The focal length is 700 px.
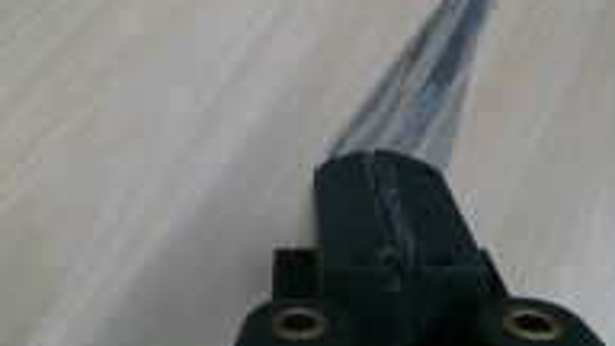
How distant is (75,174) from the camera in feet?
0.828

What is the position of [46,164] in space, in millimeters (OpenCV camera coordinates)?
(-95, -3, 253)

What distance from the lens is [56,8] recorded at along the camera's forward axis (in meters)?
0.284

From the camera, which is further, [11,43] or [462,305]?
[11,43]

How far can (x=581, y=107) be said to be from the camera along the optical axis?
0.279 meters

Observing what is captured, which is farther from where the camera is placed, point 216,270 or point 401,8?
point 401,8

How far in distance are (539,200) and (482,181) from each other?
0.89 inches

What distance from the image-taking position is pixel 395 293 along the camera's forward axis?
0.081 metres

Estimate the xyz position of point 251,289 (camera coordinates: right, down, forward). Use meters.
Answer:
(-0.019, 0.040, 0.238)

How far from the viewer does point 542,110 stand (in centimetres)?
27.8

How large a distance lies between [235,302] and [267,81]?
0.294 ft

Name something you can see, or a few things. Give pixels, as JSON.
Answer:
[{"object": "tube", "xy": [430, 68]}]

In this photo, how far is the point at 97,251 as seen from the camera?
241 mm

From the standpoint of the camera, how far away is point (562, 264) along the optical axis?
250 millimetres

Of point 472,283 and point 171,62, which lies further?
point 171,62

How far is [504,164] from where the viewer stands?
0.871ft

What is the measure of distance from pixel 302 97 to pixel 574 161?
109 millimetres

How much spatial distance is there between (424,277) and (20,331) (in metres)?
0.186
